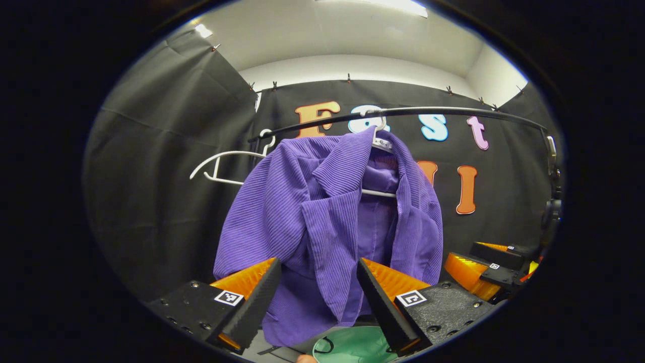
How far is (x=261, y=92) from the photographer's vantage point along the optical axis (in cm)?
97.6

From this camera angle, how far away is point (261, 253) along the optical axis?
17.6 cm

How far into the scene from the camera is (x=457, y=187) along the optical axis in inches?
23.45

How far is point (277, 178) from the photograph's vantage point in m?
0.20

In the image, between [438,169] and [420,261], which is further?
[438,169]

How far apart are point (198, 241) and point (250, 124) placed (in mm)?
813

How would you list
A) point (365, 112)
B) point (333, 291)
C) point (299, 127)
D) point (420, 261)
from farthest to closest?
point (299, 127) > point (365, 112) > point (420, 261) > point (333, 291)

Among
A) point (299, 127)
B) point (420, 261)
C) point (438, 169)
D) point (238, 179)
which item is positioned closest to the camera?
point (420, 261)

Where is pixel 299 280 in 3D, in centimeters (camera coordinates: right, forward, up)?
(-3.4, 20.5, -16.7)

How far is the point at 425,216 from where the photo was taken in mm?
241

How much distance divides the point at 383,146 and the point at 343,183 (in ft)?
0.41

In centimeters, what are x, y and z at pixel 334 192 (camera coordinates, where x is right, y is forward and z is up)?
(1.7, 20.9, -1.3)

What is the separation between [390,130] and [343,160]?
642 mm

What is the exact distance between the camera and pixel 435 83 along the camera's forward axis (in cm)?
72.7

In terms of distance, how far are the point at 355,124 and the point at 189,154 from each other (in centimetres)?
78.3

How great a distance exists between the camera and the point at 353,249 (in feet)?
0.67

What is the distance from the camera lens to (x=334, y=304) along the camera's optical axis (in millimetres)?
160

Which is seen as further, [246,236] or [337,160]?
[337,160]

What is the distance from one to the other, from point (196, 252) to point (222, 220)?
224 millimetres

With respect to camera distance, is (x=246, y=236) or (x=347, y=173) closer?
(x=246, y=236)

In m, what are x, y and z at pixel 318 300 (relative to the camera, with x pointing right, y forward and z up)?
(-0.005, 0.194, -0.213)

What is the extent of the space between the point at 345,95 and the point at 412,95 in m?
0.44

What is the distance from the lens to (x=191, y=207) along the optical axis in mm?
453
